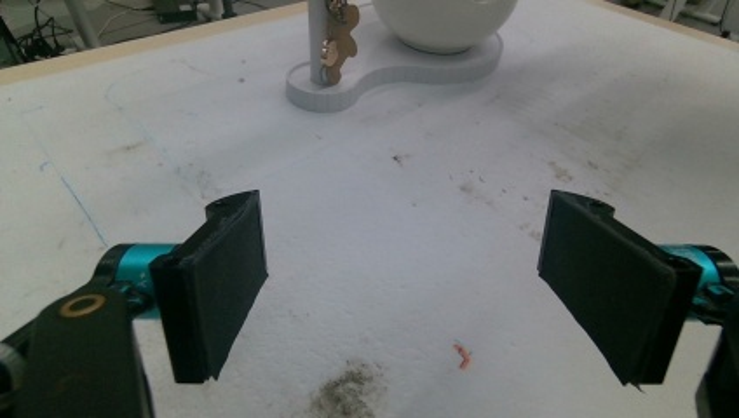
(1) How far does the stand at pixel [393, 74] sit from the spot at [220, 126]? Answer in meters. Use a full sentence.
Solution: The real-world distance between the spot at [220, 126] and the stand at pixel [393, 74] is approximately 0.154 m.
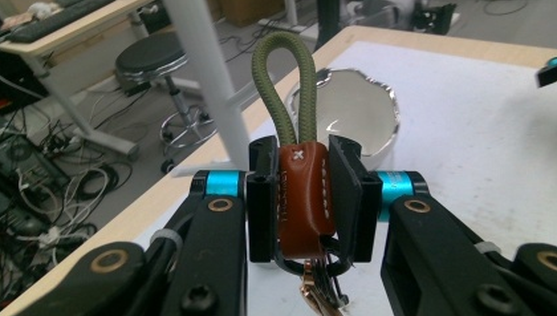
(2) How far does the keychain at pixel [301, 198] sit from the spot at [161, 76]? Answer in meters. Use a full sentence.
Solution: The real-world distance between the spot at [161, 76] and the keychain at pixel [301, 198] is approximately 1.086 m.
